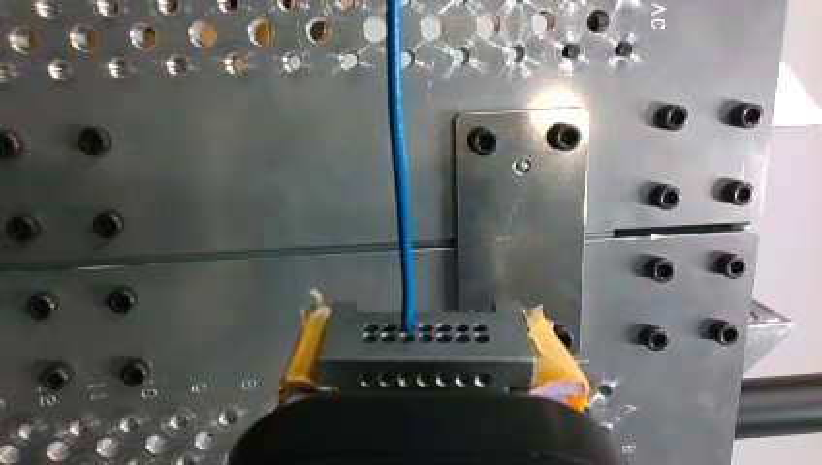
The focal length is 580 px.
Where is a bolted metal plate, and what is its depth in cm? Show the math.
Location: (520, 185)
Opposite edges: (458, 220), (584, 220)
Size in the image = 584 - 458 = 126 px
Actual size ~ 4.9 cm
Distance = focal length * actual size / size in the image = 580 * 4.9 / 126 = 22.6 cm
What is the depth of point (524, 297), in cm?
23.3
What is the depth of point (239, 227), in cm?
22.2
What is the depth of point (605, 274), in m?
0.238
